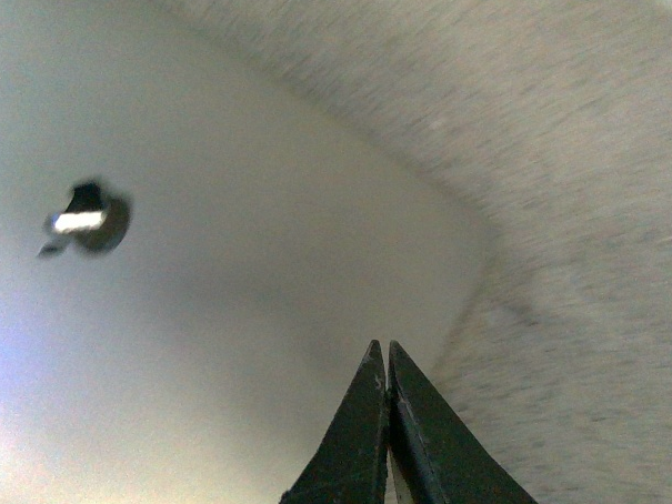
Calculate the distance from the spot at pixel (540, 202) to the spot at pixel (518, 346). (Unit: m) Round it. 0.08 meters.
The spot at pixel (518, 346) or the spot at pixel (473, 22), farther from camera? The spot at pixel (473, 22).
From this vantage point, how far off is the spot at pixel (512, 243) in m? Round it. 0.21 meters.
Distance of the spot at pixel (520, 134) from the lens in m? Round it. 0.23 meters.
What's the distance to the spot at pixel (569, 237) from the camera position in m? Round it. 0.22 meters.
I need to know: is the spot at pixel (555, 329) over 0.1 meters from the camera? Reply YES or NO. YES.
